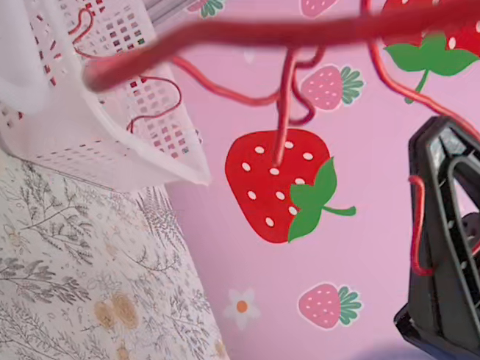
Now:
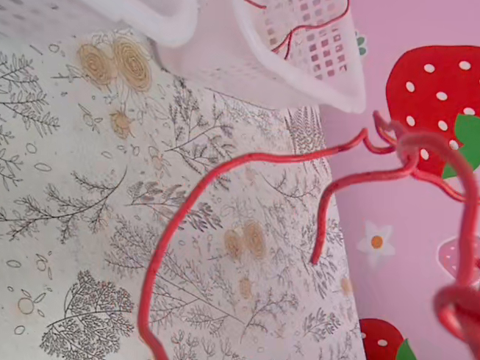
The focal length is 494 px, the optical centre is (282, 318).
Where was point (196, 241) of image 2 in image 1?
[66, 313]
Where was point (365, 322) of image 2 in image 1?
out of view
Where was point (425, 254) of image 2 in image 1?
[288, 311]
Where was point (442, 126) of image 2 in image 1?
[280, 196]
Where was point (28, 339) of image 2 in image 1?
out of view
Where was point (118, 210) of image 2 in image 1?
out of view
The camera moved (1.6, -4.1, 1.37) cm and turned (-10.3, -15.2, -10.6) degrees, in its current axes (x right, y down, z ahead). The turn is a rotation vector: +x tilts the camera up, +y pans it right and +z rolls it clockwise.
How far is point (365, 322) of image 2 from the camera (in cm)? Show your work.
Match in image 1: out of view, so can't triangulate
Estimated depth: about 77.6 cm
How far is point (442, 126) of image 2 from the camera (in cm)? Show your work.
Match in image 1: (280, 196)
Lens distortion: small, but non-square pixels can throw off triangulation
Estimated depth: about 69.0 cm
